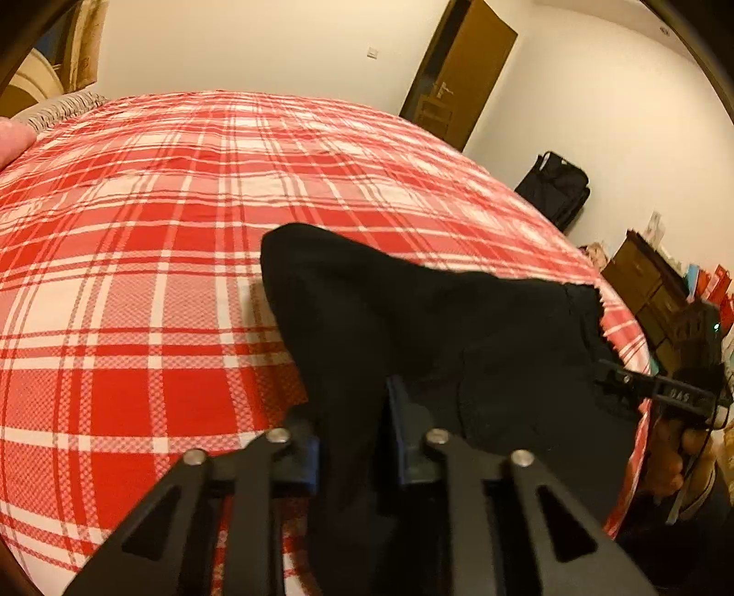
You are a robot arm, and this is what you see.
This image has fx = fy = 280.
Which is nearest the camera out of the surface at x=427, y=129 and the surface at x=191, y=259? It looks like the surface at x=191, y=259 is nearer.
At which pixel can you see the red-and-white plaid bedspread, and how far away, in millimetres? x=161, y=229, 159 millimeters
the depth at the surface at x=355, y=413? 103 millimeters from the camera.
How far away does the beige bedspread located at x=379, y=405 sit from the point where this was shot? This image doesn't seem to have a beige bedspread in it.
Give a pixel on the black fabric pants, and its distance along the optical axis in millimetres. x=413, y=321, 143 millimeters
